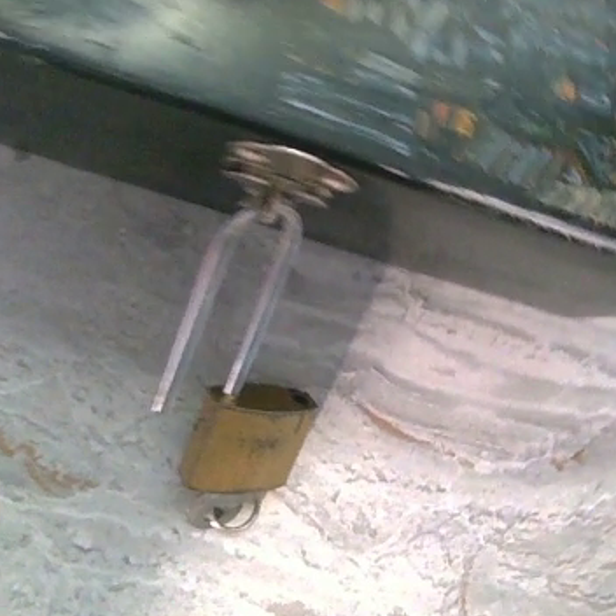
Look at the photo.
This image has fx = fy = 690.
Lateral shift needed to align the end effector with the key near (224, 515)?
Left: 2.9 centimeters.
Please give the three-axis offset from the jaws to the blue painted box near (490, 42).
Right: 2.9 centimeters, up: 4.9 centimeters, forward: 6.2 centimeters.
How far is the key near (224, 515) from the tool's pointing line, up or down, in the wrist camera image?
Down: 7.7 centimeters.
